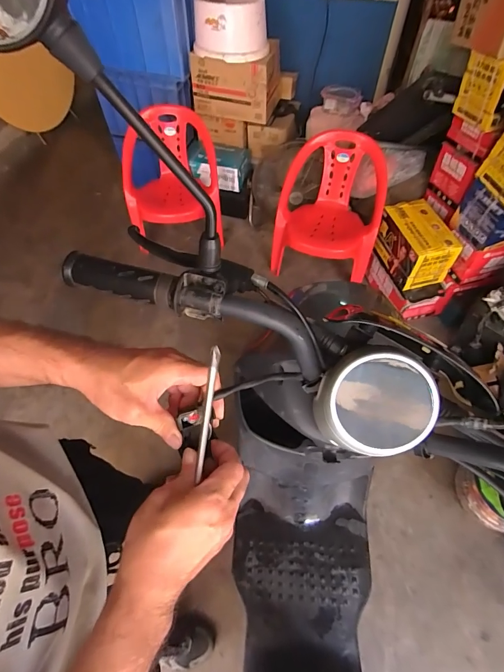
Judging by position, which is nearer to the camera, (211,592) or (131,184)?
(211,592)

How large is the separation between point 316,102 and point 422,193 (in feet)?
2.86

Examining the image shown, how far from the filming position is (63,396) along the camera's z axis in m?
1.49

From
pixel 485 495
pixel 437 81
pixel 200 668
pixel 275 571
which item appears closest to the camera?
pixel 275 571

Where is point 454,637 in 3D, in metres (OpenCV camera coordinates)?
(0.624, 0.931, 1.083)

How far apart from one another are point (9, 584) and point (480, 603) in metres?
1.45

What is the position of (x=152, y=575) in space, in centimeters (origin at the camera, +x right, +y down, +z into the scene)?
(-7.6, 18.2, 26.6)

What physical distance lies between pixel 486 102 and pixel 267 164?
106.7 centimetres

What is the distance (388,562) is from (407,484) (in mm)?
278

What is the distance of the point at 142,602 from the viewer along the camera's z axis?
0.26 m

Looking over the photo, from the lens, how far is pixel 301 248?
65.62 inches

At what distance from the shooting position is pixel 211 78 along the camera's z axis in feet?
5.48

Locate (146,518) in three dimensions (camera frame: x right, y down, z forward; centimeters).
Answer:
(-8.6, 14.9, 28.7)

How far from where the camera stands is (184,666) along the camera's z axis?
3.302 ft

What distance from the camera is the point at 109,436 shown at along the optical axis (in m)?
1.47

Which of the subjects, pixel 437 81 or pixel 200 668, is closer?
pixel 200 668

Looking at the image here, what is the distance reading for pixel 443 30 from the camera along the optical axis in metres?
1.53

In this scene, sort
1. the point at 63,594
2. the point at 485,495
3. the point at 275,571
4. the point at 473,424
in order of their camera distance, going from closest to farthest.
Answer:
1. the point at 63,594
2. the point at 473,424
3. the point at 275,571
4. the point at 485,495

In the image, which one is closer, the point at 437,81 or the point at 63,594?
the point at 63,594

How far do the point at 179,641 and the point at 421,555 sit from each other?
82.1 centimetres

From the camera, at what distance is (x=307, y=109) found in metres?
2.04

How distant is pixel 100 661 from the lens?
0.24 meters

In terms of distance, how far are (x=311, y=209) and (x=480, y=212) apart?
0.74 metres
